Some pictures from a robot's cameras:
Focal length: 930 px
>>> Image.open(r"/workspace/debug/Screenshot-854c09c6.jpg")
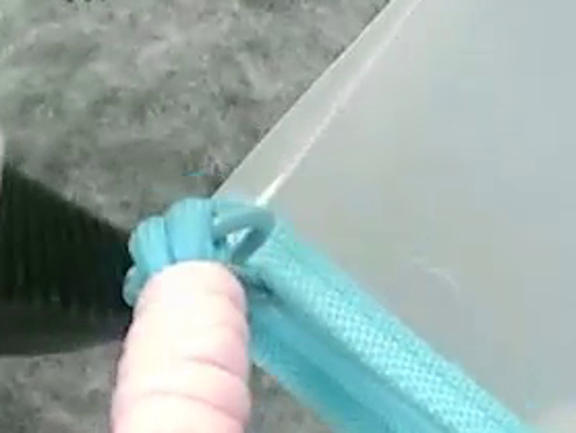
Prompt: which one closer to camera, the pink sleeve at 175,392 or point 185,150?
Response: The pink sleeve at 175,392.

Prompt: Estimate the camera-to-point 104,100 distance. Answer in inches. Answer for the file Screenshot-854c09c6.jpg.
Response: About 9.3 inches.

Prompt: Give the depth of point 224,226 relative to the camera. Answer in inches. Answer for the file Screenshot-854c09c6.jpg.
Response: About 5.2 inches.

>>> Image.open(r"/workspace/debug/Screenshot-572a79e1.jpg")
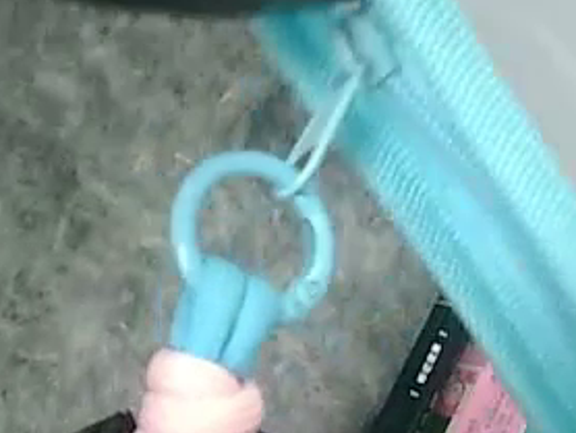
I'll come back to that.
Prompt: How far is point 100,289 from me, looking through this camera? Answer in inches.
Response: About 8.1 inches.

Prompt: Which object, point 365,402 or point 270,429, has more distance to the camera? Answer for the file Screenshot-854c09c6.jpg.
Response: Point 270,429.

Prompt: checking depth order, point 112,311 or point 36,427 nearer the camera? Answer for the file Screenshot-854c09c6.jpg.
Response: Point 112,311.

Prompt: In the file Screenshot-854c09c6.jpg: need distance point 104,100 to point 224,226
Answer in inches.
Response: About 4.5 inches.

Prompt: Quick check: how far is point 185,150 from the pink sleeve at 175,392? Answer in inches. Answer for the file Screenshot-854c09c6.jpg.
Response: About 5.1 inches.

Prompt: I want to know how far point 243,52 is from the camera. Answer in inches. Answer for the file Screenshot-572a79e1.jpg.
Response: About 8.5 inches.

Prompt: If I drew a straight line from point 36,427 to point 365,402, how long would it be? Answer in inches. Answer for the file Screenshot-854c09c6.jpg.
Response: About 3.9 inches.

